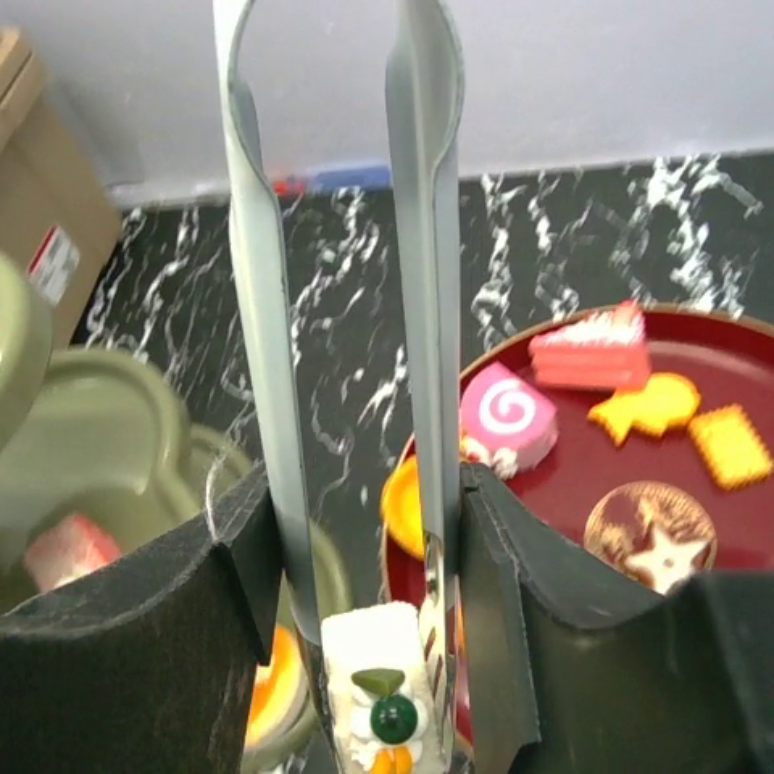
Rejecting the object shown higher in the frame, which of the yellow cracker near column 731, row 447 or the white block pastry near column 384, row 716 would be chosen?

The white block pastry.

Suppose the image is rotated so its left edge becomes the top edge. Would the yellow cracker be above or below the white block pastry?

Below.

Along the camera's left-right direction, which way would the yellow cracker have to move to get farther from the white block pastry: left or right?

Right.

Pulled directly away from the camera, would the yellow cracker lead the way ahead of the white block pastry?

Yes.

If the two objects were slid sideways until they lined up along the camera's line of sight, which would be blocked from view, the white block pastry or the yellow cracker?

The yellow cracker.

